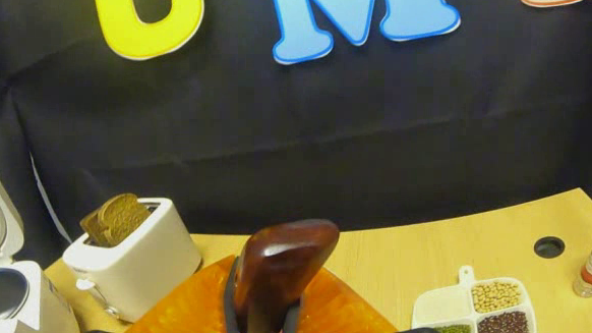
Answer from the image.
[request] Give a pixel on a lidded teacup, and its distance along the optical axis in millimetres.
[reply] I can't tell, because I don't see any lidded teacup.
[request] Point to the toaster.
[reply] (x=132, y=243)
